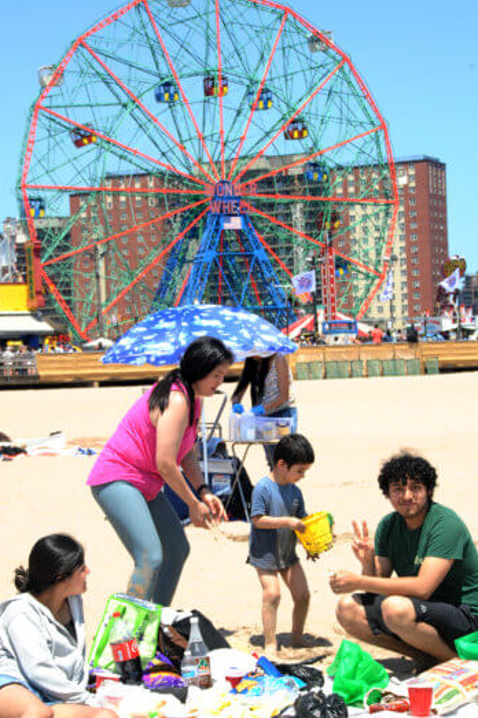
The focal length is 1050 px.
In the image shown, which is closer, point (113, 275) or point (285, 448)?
point (285, 448)

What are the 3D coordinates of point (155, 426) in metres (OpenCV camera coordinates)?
(-0.32, 0.26, 4.01)

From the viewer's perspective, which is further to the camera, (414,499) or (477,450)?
(477,450)

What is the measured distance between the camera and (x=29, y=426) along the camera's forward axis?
16292 millimetres

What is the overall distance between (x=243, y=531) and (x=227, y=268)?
122ft

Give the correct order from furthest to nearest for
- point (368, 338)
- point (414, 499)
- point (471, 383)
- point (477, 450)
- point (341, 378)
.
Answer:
point (368, 338) > point (341, 378) > point (471, 383) > point (477, 450) > point (414, 499)

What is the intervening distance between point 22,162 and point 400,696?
36.1 metres

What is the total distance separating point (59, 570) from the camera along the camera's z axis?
3319 mm

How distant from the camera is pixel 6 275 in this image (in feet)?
230

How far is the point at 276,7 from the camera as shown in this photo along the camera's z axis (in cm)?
3998

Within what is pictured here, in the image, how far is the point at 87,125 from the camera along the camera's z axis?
3901 cm

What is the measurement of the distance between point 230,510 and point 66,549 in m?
4.26

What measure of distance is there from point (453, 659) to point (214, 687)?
0.90m

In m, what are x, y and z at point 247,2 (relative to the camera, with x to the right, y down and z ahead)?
(0.33, -13.39, 39.84)

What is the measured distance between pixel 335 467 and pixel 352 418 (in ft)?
17.8

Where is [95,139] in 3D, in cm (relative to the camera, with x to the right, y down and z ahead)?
(-538, -823, 3944)

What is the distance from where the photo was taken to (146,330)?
8134mm

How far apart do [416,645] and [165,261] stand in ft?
138

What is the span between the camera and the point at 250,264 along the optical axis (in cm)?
4343

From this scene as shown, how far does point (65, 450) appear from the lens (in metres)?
11.5

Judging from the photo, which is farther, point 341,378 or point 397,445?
point 341,378

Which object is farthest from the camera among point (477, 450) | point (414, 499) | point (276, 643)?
point (477, 450)

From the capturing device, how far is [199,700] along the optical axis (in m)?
3.72
